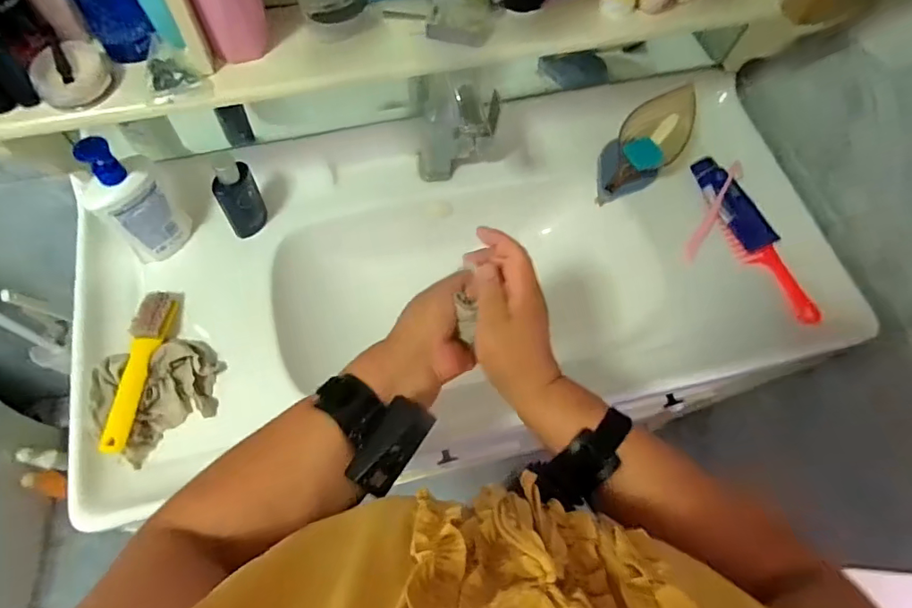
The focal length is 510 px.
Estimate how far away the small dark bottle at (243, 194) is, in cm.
68.4
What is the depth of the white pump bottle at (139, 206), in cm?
64.2
